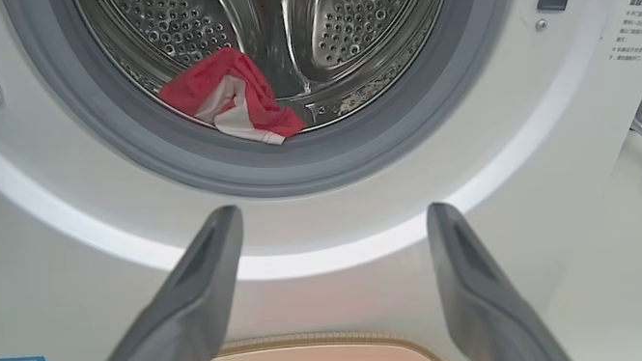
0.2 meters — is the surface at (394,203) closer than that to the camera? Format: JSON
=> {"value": false}
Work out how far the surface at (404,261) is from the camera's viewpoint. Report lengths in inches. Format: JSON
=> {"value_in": 16.0}
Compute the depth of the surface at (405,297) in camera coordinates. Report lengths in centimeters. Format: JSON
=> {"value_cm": 43.6}
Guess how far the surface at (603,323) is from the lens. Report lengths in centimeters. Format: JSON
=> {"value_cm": 65.4}
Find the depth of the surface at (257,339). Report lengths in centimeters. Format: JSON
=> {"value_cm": 44.1}
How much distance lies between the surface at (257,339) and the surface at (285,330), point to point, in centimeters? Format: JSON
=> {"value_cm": 2.6}
